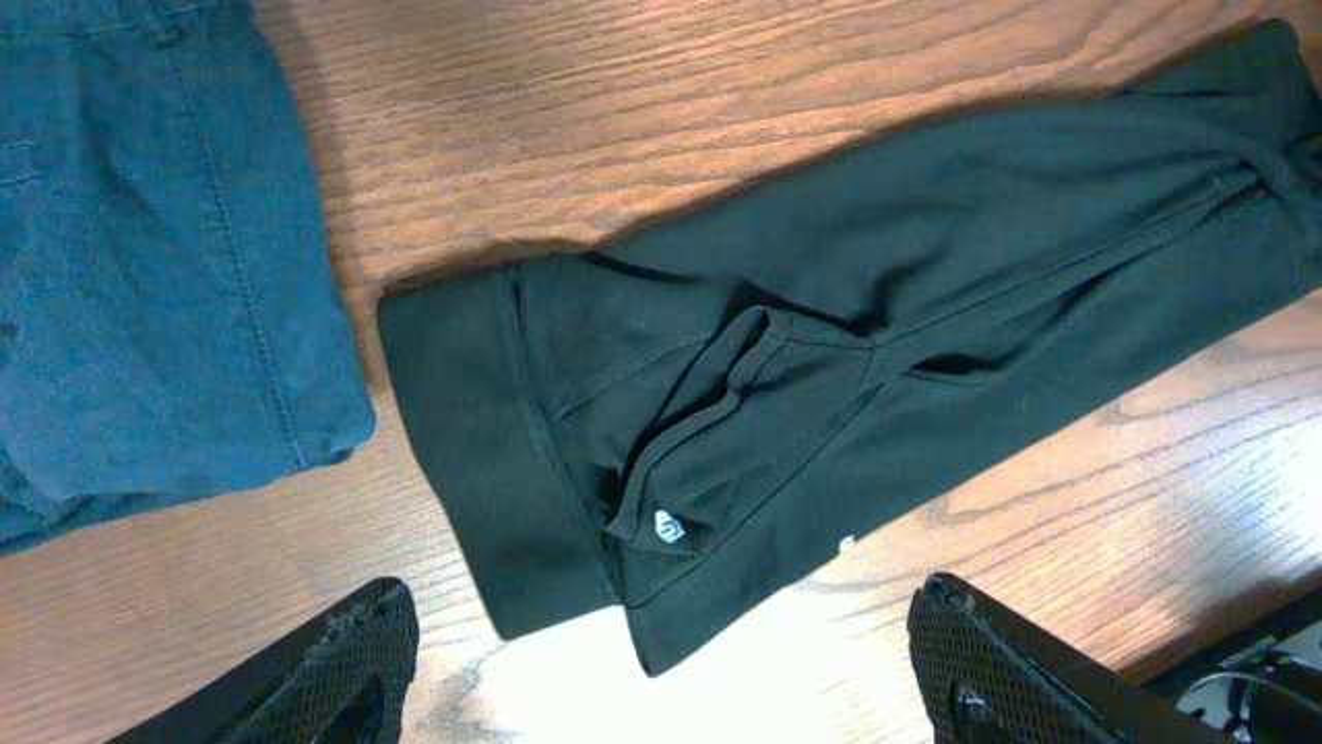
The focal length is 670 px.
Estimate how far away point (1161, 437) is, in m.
0.44
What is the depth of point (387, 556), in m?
0.35
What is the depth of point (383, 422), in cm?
35.2
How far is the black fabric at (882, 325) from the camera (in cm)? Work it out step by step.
Physical size ≈ 20.9 cm
Edges: (830, 161), (936, 495)
Apparent size = √((936 − 830)² + (495 − 161)²) = 350 px
Depth = focal length × physical size / apparent size = 670 × 20.9 / 350 = 40.0 cm
